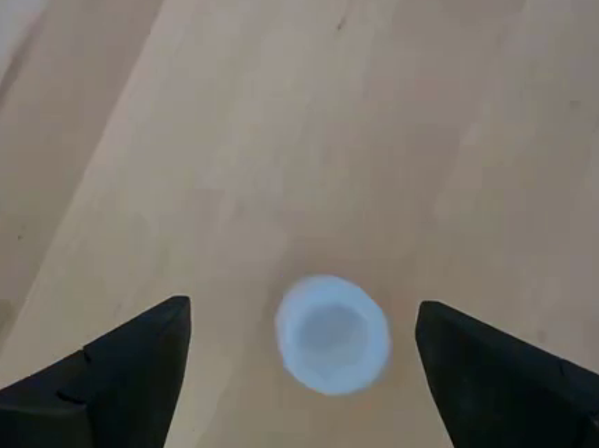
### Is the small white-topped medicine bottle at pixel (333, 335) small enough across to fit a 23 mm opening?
no

